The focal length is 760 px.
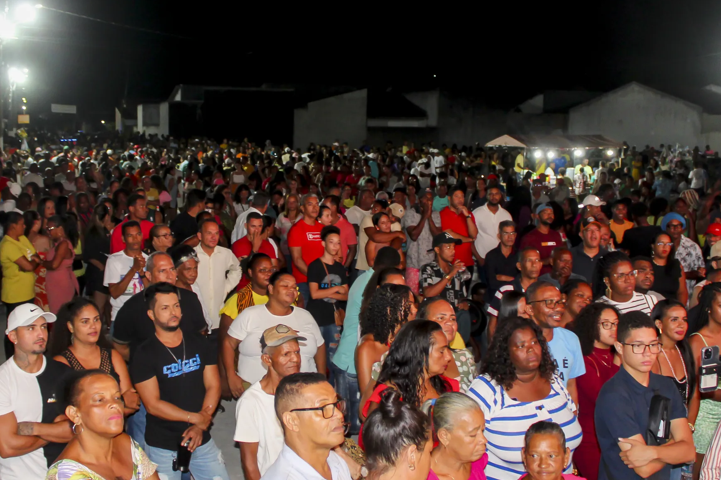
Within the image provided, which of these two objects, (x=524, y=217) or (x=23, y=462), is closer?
(x=23, y=462)

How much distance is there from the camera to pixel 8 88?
50.8m

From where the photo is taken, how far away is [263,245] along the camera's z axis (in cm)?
760

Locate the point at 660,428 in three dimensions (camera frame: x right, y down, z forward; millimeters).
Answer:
(1477, 932, 3860)

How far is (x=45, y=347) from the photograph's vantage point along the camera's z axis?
4.41 meters

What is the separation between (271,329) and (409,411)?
1690mm

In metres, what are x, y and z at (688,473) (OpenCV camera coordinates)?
(1.91, 1.36, 4.58)

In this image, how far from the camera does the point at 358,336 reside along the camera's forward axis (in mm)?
5706

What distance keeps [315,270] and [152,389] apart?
2741 mm

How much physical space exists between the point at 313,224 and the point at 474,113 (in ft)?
124

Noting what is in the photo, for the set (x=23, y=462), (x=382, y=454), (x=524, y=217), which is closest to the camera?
(x=382, y=454)

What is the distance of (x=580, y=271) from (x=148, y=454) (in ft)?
15.5

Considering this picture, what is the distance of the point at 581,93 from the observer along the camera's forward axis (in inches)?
1768

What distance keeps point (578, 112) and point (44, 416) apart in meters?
39.5

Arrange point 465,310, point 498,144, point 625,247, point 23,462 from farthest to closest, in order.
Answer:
point 498,144, point 625,247, point 465,310, point 23,462

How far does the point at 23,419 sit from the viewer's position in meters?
4.02

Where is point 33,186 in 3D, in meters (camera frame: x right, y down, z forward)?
(-5.73, -0.93, 13.02)

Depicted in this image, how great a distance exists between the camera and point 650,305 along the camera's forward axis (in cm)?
606

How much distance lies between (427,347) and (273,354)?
0.86 m

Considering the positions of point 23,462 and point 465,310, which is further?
point 465,310

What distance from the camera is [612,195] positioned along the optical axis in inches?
484

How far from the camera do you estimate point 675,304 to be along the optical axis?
16.5 feet

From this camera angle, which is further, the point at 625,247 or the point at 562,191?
the point at 562,191
